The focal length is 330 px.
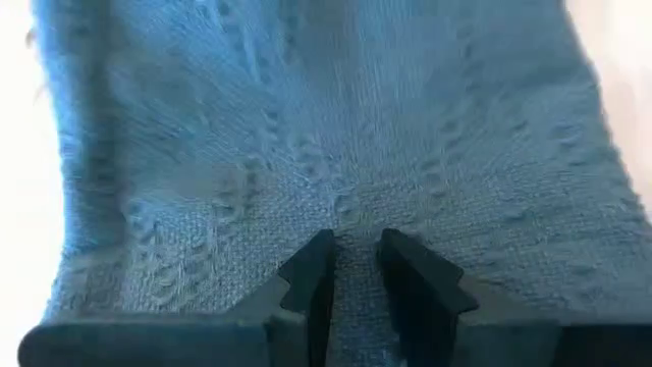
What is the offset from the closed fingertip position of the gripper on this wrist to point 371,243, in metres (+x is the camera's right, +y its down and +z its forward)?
(0.004, 0.000, 0.001)

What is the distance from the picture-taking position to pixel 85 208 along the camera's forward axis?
0.119m

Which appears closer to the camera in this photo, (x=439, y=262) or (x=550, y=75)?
(x=439, y=262)

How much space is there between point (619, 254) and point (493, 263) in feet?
0.128

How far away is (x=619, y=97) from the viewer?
0.126 m

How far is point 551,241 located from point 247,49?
0.132 meters

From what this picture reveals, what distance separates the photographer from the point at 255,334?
35 mm

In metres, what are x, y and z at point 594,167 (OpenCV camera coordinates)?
(0.093, -0.007, 0.114)

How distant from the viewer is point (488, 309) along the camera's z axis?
0.193 feet

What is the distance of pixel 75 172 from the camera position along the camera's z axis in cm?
12.3

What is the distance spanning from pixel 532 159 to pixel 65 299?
0.166 m

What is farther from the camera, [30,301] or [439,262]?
[30,301]

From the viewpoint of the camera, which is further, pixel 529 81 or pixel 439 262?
pixel 529 81

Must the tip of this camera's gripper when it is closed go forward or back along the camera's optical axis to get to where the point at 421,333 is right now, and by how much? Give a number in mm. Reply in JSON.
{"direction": "back", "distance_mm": 35}

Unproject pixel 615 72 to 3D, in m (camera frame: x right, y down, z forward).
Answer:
(0.115, -0.046, 0.131)

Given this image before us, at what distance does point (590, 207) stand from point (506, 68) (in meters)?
0.059

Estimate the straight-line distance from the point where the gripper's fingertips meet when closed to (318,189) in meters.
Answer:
0.024

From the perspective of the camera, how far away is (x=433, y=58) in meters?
0.128

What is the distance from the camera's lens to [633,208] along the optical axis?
0.353 feet

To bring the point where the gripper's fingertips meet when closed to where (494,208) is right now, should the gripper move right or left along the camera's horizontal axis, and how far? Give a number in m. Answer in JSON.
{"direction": "right", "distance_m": 0.046}

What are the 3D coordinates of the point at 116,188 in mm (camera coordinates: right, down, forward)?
(-81, 0, 124)

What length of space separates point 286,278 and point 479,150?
0.086m

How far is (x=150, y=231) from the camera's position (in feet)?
0.380

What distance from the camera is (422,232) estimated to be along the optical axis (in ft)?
0.361
